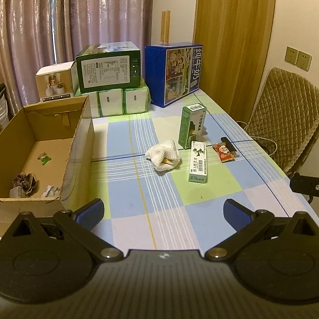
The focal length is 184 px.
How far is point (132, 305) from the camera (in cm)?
3.7
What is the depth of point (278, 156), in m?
0.859
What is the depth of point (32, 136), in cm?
45.7
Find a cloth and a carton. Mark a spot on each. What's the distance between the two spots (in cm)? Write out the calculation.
Cloth: pixel (163, 157), depth ≈ 41.1 cm
Carton: pixel (80, 137), depth ≈ 33.7 cm
Gap across the image ≈ 17.0 cm
Depth gap = 41.1 - 33.7 = 7.4 cm
Total distance = √(gap across the image² + depth gap²) = √(17.0² + 7.4²) = 18.5 cm
